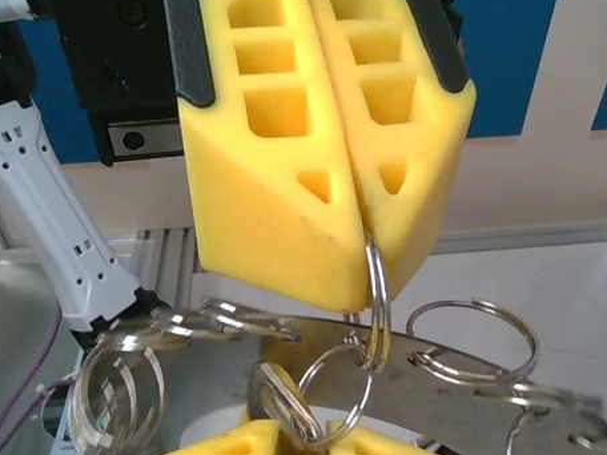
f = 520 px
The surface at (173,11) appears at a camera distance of 9 cm.
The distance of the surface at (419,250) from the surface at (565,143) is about 81 cm.
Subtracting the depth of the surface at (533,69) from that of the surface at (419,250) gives -63 cm.
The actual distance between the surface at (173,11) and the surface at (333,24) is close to 3 cm.
